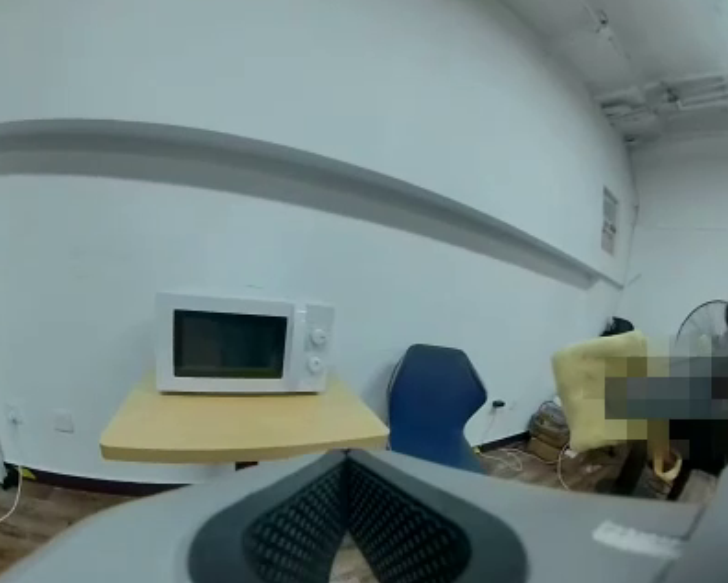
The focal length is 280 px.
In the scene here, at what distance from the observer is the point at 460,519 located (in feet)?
0.189

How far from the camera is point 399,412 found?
1120mm

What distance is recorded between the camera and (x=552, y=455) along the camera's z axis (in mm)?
1694

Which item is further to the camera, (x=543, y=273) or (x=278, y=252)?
(x=543, y=273)

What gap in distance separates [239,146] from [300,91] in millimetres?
300

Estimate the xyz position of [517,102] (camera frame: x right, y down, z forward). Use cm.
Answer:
(93.0, -114.3, 143.1)

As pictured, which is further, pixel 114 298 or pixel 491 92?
pixel 491 92

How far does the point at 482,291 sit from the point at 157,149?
170.3 cm

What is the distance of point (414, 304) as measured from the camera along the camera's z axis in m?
1.363

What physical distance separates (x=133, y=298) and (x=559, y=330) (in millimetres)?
2728

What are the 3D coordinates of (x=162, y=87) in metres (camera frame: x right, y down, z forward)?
(-0.644, -0.707, 0.687)

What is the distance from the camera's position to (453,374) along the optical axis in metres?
1.238

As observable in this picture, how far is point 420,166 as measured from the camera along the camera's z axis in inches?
44.79

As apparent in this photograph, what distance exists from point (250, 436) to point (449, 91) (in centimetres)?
158.8

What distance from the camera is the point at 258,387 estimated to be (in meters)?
0.658

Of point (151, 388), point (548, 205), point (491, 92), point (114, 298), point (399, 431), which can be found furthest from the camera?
point (548, 205)

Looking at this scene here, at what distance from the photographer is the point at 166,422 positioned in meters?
0.467

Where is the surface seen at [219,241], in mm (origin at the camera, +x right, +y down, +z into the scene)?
(-539, -197, 964)

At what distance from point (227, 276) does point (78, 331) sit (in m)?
0.643

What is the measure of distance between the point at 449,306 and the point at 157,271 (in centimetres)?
136.2

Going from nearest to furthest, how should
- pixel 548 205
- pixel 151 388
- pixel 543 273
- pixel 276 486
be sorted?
pixel 276 486 → pixel 151 388 → pixel 548 205 → pixel 543 273

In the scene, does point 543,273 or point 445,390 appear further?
point 543,273

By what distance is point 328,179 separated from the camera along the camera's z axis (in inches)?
44.18
